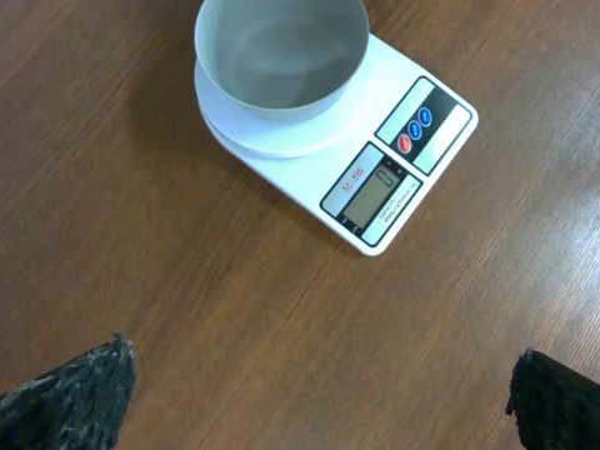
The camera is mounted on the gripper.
* **fingers to the scale at pixel (355, 161) forward along the gripper's pointing direction:** 24 centimetres
* **sideways alignment to the red button at pixel (405, 143):** 6 centimetres to the right
* **the scale at pixel (355, 161) L-R distance from jaws:** 2 centimetres to the right
